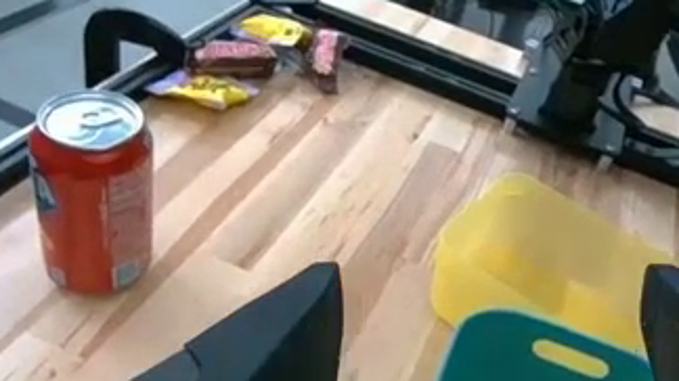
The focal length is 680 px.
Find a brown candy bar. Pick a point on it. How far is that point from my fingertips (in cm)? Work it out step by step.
Where the fingertips would meet: pixel (501, 300), depth ≈ 11.0 cm
Brown candy bar: pixel (227, 57), depth ≈ 65.1 cm
Ahead = object depth − fingertip depth = 65.1 − 11.0 = 54.1 cm
Right of the fingertips ≈ -21.2 cm
Down from the fingertips ≈ -13.8 cm
Straight-line distance = √(ahead² + right² + down²) = √(54.1² + (-21.2)² + (-13.8)²) = 59.7 cm
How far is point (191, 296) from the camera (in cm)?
45.8
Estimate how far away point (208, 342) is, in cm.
7.6
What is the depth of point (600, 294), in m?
0.554
